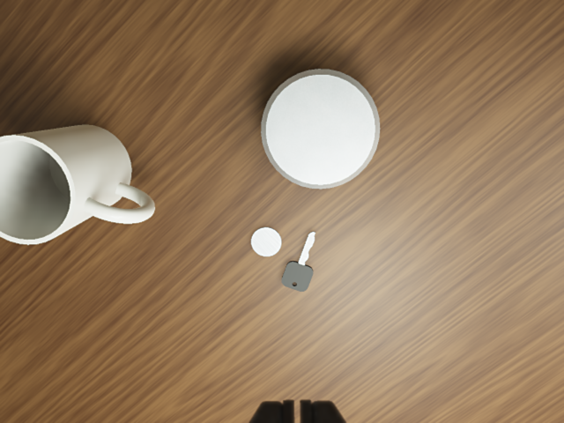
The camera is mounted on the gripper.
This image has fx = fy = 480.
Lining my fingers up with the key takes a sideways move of 0.6 centimeters right.
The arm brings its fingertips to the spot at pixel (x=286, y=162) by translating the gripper 0.5 centimeters left, 0.8 centimeters up and 25.4 centimeters forward.
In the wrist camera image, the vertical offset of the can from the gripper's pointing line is 3.2 centimeters up.
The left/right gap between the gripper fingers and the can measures 1.9 centimeters right.
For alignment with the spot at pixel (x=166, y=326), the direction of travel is left.
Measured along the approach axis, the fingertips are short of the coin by 28.5 centimeters.
